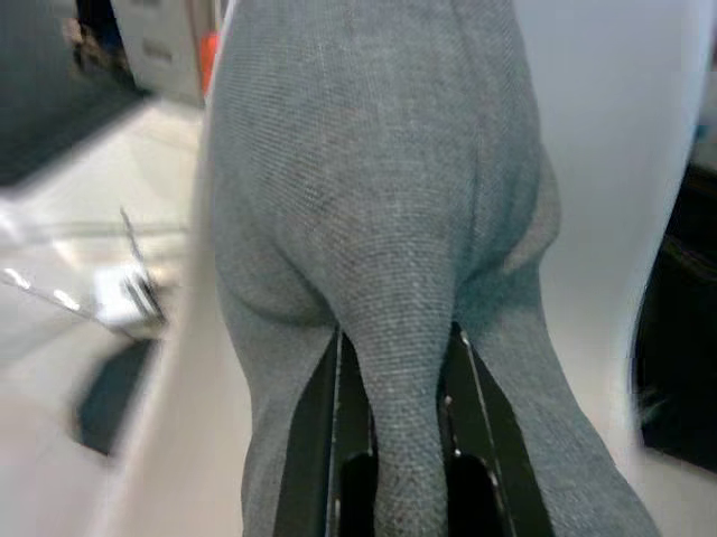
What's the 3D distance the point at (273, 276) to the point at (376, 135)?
Just about 54 millimeters.

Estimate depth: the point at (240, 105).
110 millimeters or so.

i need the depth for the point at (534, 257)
It's about 140 millimeters away.

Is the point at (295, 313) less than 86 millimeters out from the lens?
no

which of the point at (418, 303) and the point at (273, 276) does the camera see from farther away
The farther one is the point at (273, 276).

